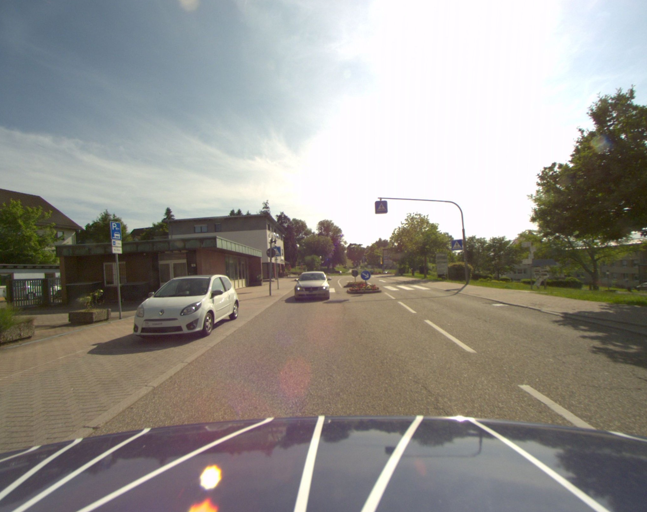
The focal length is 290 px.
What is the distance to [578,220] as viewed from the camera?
9.33 metres

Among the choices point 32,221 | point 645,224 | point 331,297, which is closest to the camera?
point 645,224

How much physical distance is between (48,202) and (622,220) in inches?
2488

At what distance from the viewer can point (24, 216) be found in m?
30.3

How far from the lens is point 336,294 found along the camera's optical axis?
58.9 feet

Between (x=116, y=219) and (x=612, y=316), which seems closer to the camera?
(x=612, y=316)

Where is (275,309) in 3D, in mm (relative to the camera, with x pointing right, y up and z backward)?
(-2041, -2301, -12169)

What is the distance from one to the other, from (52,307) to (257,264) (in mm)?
15765

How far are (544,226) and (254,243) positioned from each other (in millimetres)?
34461

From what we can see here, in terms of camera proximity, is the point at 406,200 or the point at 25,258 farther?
the point at 25,258

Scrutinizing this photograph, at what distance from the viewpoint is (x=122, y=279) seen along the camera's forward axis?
17.8m

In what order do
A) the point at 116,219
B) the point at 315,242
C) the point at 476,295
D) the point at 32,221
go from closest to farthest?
1. the point at 476,295
2. the point at 32,221
3. the point at 315,242
4. the point at 116,219

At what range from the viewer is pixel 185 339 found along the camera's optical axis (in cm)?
619

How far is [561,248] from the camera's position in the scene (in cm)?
4197

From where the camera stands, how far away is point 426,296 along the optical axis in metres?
15.2

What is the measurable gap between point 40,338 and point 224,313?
5170 mm

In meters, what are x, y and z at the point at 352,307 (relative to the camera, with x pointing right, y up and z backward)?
(1.19, -2.17, -12.01)

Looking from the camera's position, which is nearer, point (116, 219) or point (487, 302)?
point (487, 302)

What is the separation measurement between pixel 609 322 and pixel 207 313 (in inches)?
401

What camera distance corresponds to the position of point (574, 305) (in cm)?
993

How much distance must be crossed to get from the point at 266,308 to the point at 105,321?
5.58 metres

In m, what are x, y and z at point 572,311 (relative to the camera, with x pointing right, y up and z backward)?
(7.85, -1.76, -9.12)

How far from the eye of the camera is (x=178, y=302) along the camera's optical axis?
22.8 feet
